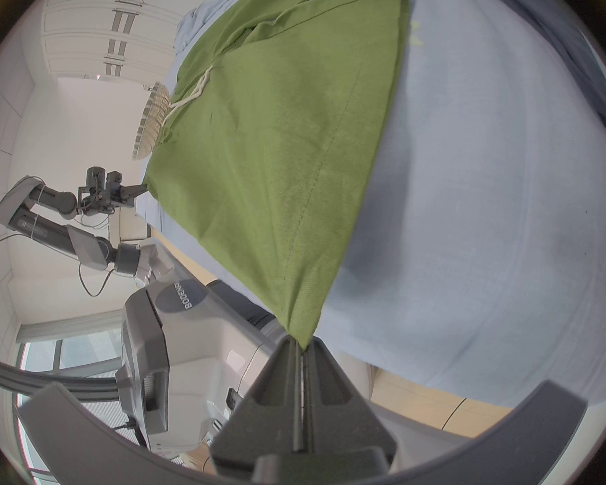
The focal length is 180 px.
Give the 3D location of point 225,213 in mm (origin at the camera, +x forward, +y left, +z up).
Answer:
(148, 68, 26)

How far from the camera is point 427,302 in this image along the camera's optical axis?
71mm

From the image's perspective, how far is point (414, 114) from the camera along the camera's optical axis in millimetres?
68

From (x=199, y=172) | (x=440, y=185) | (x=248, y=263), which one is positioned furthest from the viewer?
(x=199, y=172)

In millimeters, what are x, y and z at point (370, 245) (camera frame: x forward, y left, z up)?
(88, -35, -1)

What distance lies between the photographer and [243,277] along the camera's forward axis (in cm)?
12.8

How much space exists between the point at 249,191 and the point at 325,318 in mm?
103

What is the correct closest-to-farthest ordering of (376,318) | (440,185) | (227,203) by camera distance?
(440,185), (376,318), (227,203)

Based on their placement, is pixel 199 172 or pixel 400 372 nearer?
pixel 400 372

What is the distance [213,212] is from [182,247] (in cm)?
14.8

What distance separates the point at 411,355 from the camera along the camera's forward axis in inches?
2.91

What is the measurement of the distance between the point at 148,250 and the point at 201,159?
0.361 meters

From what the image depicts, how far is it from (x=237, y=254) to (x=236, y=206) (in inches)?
1.61

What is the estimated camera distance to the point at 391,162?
78 mm

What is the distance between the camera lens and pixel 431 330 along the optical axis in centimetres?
6.9

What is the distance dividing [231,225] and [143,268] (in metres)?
0.413

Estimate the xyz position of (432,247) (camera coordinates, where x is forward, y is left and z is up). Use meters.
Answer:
(0.069, -0.059, -0.002)

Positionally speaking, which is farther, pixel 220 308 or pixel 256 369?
pixel 220 308

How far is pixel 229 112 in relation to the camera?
0.143m

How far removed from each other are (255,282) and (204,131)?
0.194 metres

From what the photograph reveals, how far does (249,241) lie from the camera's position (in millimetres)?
132

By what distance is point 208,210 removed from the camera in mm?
158
